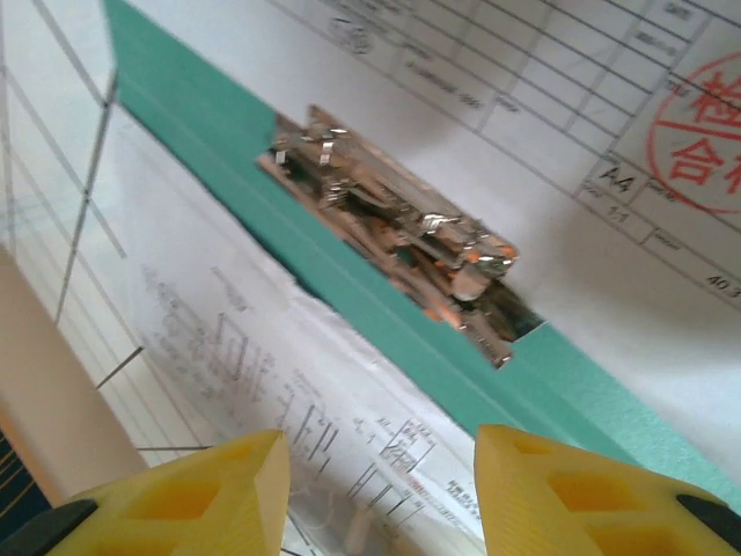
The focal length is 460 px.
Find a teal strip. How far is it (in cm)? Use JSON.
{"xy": [382, 336], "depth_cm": 15.8}
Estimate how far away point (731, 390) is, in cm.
9.4
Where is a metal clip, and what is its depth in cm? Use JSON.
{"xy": [394, 232], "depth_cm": 13.4}
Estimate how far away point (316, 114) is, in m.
0.133
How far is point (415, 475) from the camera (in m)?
0.182
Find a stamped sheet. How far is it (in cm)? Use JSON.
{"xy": [544, 104], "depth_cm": 9.2}
